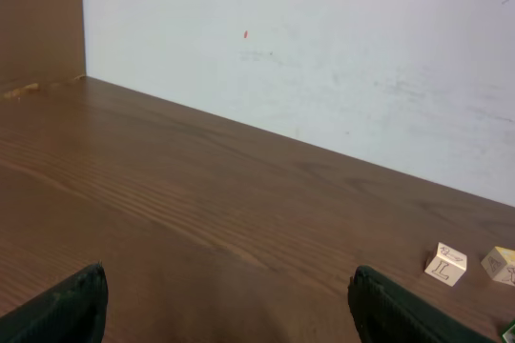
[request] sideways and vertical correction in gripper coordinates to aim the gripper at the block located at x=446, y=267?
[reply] 24.2 centimetres to the right; 17.4 centimetres down
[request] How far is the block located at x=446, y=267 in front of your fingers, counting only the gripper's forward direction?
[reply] 19.0 centimetres
